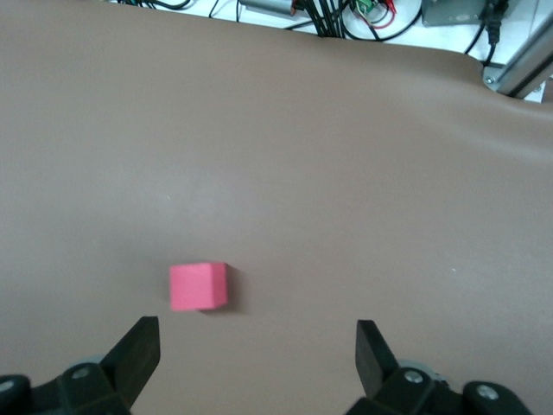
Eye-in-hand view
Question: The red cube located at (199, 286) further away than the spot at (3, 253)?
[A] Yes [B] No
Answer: B

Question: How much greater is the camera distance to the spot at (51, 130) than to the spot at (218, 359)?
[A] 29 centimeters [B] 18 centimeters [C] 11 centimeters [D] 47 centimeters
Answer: C

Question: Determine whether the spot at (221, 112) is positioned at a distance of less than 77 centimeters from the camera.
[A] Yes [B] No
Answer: A

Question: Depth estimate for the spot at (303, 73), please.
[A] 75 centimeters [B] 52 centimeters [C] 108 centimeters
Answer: B

